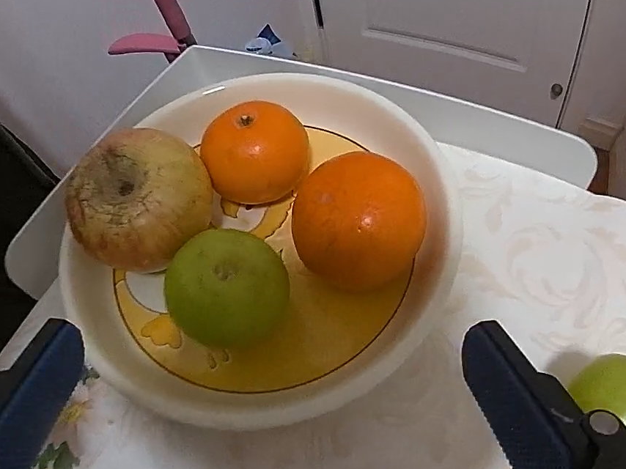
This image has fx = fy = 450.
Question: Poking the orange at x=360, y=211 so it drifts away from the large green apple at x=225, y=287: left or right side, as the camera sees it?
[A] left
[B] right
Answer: A

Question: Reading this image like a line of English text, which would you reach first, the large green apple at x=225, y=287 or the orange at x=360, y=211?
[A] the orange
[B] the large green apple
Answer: B

